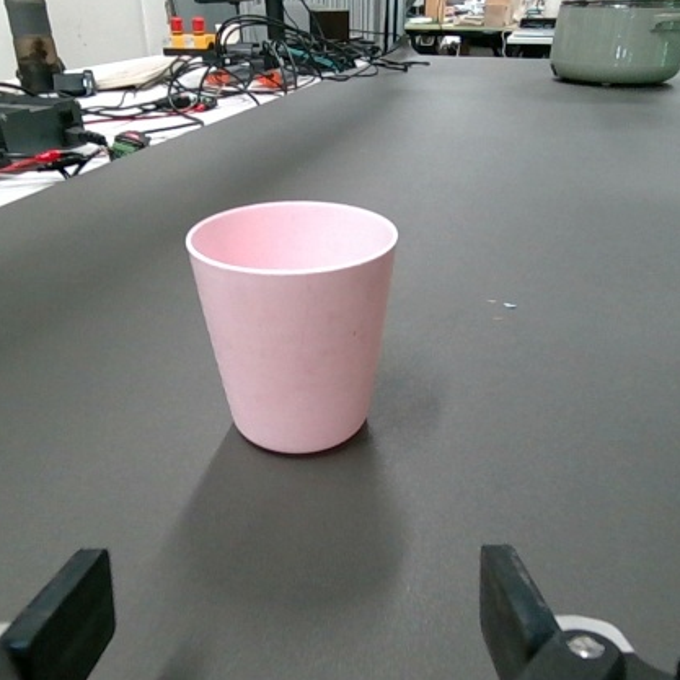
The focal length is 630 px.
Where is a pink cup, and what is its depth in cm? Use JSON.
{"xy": [292, 278], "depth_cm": 19.8}
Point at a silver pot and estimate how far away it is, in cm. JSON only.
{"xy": [618, 33], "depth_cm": 112.0}
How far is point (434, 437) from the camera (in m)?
0.258
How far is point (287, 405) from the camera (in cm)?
23.2
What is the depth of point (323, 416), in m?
0.238
